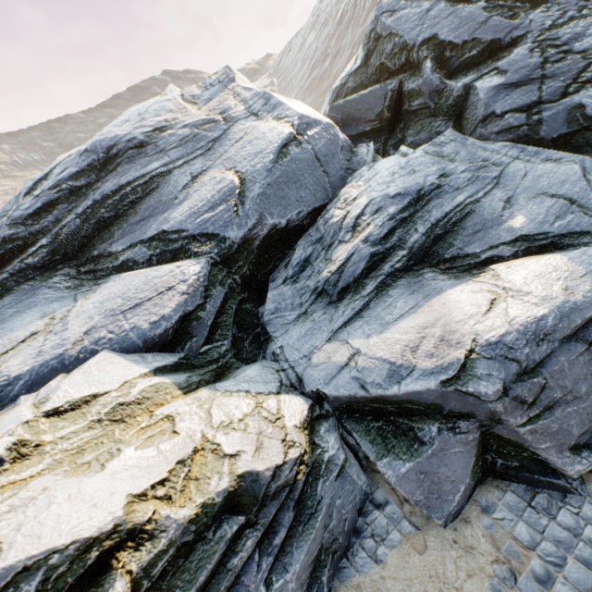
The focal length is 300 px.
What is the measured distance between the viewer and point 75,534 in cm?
249

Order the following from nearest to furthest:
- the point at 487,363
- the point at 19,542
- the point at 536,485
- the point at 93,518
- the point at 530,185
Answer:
the point at 19,542
the point at 93,518
the point at 487,363
the point at 536,485
the point at 530,185

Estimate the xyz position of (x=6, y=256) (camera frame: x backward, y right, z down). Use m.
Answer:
(-8.99, -8.78, -1.19)

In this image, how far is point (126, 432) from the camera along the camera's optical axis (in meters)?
3.69

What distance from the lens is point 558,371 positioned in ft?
11.7

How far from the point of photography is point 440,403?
3.76 meters

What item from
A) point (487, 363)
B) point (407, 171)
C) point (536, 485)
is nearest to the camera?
point (487, 363)

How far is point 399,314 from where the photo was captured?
483cm

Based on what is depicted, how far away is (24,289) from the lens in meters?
8.39

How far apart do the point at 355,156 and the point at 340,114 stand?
409cm

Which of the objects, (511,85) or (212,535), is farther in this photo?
(511,85)

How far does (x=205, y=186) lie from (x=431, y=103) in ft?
25.6

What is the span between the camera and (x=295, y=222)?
23.5 ft

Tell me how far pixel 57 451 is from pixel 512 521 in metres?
5.58

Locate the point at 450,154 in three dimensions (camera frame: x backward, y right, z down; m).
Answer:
(-6.63, 3.45, -3.16)

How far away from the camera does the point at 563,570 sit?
3389 millimetres

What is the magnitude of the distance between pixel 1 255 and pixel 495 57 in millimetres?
15479

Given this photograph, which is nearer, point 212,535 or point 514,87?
point 212,535

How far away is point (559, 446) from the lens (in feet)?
12.0

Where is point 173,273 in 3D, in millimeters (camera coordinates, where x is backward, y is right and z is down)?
(-5746, -2379, -440)

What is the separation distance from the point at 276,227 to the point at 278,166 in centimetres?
160

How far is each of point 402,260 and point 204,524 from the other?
15.9ft

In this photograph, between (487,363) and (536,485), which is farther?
(536,485)
